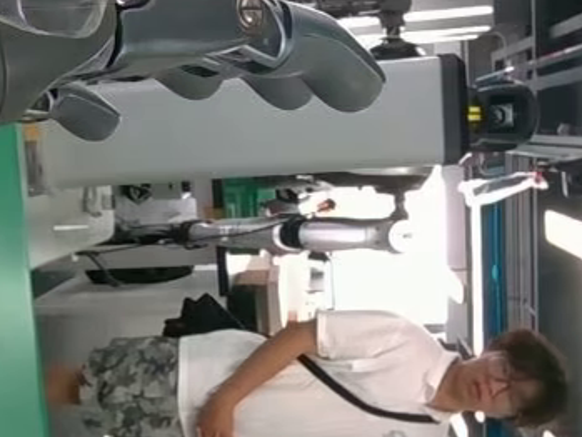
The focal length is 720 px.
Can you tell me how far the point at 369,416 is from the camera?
67.09 inches

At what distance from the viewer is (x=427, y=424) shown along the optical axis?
1.727m

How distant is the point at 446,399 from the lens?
5.575 ft

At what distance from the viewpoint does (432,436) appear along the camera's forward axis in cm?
173.5
